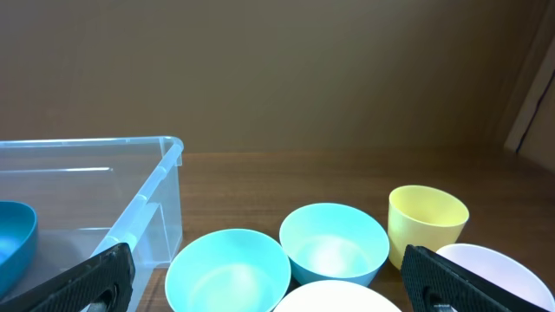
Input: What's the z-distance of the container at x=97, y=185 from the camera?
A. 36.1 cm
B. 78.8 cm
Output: A.
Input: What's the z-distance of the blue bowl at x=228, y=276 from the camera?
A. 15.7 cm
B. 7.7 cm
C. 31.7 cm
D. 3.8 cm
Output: C.
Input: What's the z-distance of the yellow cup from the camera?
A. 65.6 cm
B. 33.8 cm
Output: B.
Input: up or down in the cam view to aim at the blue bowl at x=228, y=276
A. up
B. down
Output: B.
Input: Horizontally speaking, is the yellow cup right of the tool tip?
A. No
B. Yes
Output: B.
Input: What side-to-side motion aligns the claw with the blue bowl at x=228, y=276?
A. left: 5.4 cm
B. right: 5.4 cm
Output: A.
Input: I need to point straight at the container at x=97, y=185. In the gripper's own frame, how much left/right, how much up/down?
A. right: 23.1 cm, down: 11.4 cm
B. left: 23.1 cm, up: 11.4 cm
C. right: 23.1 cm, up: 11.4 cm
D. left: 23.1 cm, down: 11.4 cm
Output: D.
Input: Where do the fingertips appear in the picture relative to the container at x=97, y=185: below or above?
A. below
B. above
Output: A.
